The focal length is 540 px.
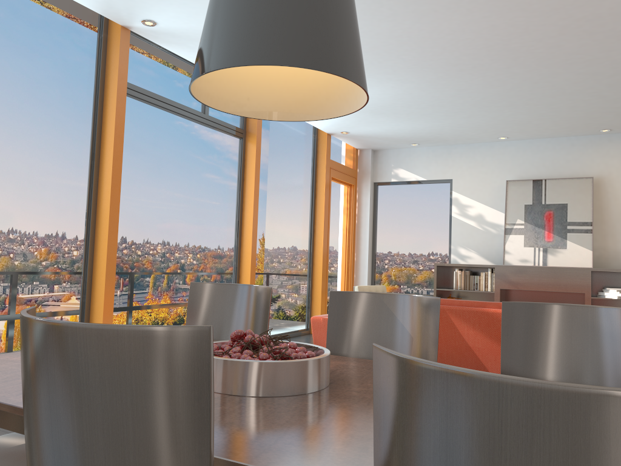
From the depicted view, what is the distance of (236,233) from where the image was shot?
6.68 meters

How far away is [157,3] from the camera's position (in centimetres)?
439

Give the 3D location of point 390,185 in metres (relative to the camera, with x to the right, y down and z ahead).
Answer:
(1.42, -0.75, 9.52)

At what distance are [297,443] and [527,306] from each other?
4.03 ft

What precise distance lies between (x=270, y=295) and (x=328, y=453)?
55.7 inches

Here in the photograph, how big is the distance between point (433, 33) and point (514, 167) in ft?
14.4

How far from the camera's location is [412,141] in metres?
8.81

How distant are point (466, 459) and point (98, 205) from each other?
15.3 feet

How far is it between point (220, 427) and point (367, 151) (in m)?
8.65

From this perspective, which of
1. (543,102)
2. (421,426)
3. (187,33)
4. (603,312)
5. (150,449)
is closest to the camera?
(421,426)

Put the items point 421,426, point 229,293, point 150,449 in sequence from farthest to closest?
point 229,293 → point 150,449 → point 421,426

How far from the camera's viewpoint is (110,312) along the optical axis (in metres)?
4.71

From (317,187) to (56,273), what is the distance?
4.71 metres

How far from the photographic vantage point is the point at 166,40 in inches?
202

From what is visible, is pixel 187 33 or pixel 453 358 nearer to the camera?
pixel 453 358

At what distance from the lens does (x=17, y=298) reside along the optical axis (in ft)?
13.7

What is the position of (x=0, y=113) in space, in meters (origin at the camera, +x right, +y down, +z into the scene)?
(-2.33, -0.86, 4.04)

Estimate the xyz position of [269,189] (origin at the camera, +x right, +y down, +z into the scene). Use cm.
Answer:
(-56, -54, 736)

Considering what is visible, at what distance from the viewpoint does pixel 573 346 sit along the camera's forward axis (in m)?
1.93

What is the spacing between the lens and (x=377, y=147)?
30.7 ft

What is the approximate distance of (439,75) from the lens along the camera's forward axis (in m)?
5.77

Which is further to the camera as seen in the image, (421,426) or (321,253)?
(321,253)

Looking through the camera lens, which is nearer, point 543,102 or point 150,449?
point 150,449
